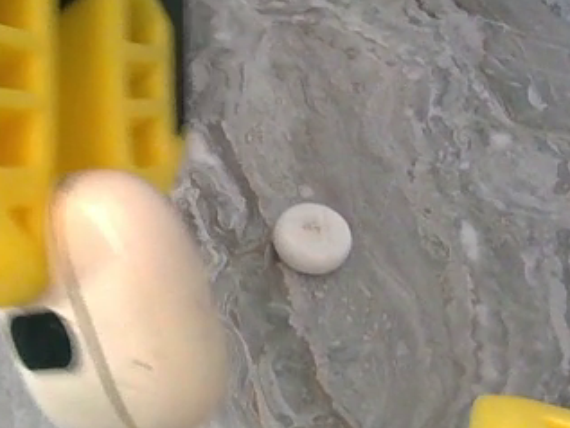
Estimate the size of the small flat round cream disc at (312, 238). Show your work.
True span ≈ 4.9 cm
Endpoints: (276, 221), (347, 256)
Span in pixels = sqrt((347 - 276)^2 + (256 - 221)^2) = 79 px
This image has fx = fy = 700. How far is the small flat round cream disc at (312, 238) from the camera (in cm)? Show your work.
Depth = focal length * true span / span in pixels = 700 * 4.9 / 79 = 43.4 cm
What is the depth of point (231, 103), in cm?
54.1
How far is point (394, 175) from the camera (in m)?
0.508
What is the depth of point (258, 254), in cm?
44.9
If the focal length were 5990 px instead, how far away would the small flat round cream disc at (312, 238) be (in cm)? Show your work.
Depth = focal length * true span / span in pixels = 5990 * 4.9 / 79 = 371.5 cm
